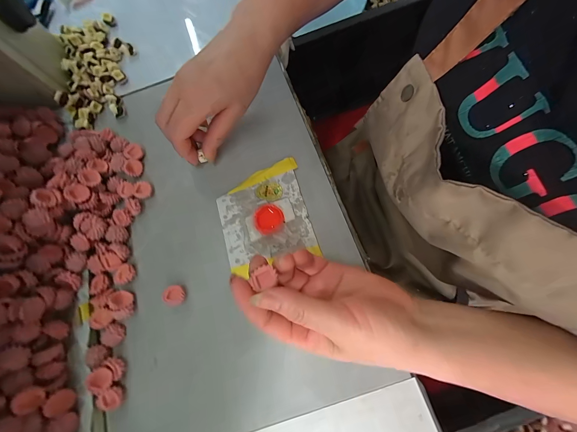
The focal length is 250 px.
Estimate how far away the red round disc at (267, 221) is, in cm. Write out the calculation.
Edge pixels: (268, 203), (268, 234)
Real span ~ 3.2 cm
Span in pixels = 234 - 203 = 31 px
Depth = focal length * real span / span in pixels = 250 * 3.2 / 31 = 25.8 cm
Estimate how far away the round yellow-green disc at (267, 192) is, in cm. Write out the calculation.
Edge pixels: (255, 191), (282, 191)
Real span ~ 2.9 cm
Span in pixels = 282 - 255 = 27 px
Depth = focal length * real span / span in pixels = 250 * 2.9 / 27 = 26.9 cm
